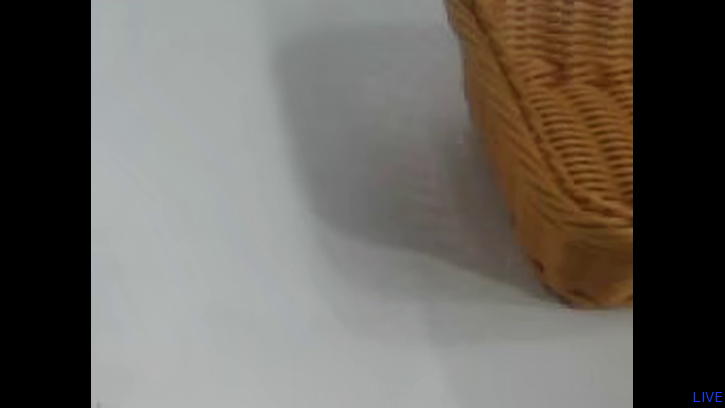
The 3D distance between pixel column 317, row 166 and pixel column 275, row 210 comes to four centimetres.
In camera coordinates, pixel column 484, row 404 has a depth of forty-four centimetres.
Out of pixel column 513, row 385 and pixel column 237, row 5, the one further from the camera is pixel column 237, row 5.
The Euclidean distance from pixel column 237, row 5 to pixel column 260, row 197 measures fourteen centimetres.
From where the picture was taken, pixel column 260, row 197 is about fifty centimetres away.
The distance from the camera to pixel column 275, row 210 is forty-nine centimetres.
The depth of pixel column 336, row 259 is forty-eight centimetres.
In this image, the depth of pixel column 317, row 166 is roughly fifty-two centimetres.
